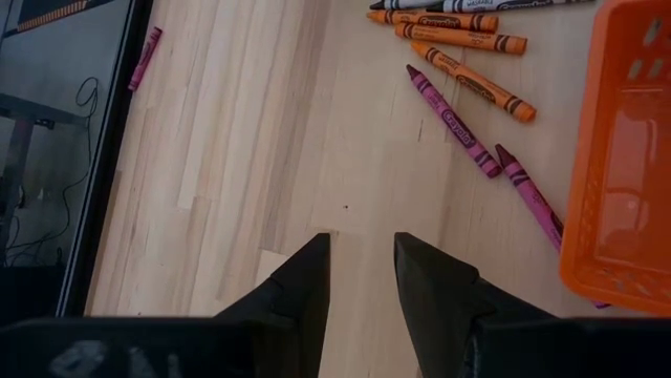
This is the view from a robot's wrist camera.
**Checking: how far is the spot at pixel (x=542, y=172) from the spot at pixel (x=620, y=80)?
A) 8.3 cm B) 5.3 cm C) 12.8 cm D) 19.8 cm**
B

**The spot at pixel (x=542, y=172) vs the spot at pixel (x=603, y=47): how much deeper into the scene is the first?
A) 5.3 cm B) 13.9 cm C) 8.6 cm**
A

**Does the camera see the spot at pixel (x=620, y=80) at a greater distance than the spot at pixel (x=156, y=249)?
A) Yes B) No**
B

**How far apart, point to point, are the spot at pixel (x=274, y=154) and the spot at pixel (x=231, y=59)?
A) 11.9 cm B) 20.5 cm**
A

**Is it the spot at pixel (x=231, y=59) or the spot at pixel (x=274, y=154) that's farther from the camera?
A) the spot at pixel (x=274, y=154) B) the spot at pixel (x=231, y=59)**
B

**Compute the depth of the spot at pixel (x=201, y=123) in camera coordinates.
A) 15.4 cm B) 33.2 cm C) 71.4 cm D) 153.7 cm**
B

